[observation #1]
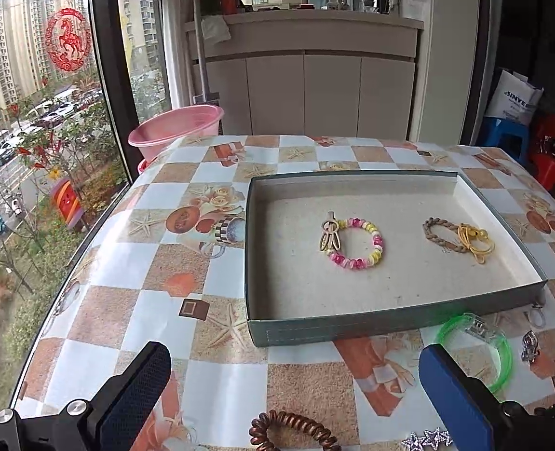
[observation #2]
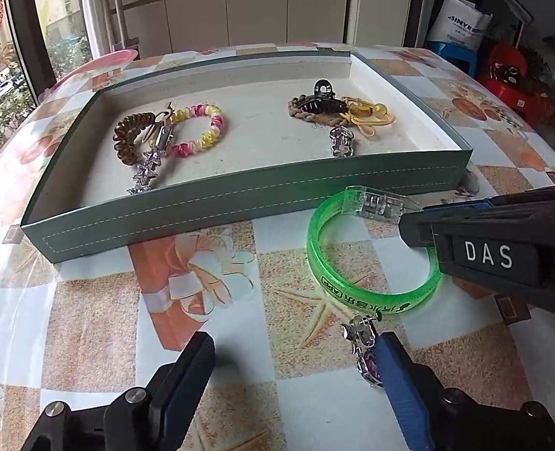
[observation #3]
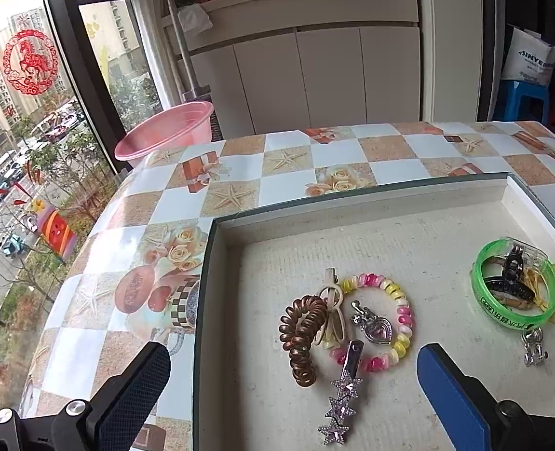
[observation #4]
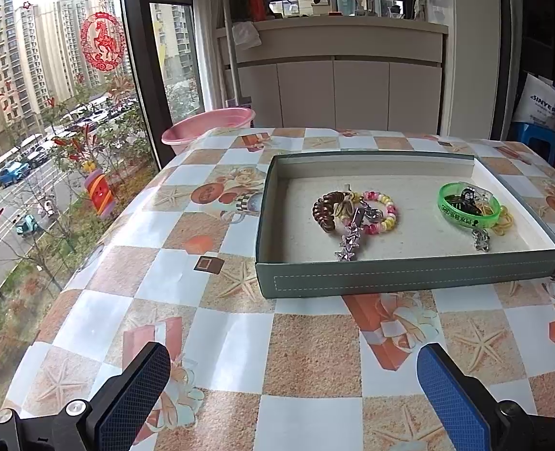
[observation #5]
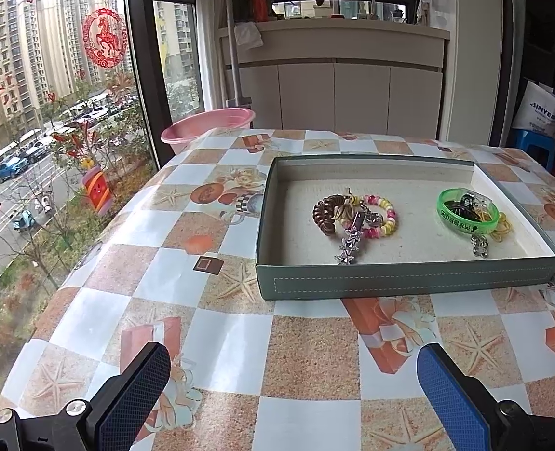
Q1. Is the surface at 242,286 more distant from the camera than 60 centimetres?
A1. nope

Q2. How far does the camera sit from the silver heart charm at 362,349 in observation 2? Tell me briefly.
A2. Around 11.3 centimetres.

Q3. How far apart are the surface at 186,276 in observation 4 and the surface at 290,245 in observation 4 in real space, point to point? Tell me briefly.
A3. It's about 10.0 centimetres.

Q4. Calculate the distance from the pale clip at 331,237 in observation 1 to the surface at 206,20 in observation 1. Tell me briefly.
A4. Straight line: 142.1 centimetres.

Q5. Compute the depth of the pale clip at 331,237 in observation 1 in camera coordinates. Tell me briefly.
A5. Approximately 29.3 centimetres.

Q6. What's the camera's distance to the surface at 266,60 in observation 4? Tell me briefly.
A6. Roughly 138.4 centimetres from the viewpoint.

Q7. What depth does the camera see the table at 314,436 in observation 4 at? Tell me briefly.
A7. Its depth is about 13.8 centimetres.

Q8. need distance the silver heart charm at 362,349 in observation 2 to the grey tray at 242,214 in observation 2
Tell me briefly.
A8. Roughly 9.5 centimetres in a straight line.

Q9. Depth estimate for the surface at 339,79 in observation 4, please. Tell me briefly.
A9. 139.1 centimetres.

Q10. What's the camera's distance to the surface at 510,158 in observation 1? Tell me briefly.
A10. It's roughly 50.6 centimetres from the lens.

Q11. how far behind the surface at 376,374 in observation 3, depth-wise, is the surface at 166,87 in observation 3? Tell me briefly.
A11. Looks like 112.5 centimetres.

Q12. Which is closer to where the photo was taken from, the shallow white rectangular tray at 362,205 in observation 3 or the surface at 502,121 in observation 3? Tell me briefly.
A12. Should be the shallow white rectangular tray at 362,205 in observation 3.

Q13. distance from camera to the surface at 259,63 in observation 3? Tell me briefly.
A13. Roughly 125.0 centimetres.

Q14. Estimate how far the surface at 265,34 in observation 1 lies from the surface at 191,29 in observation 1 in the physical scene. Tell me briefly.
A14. It comes to 37.1 centimetres.

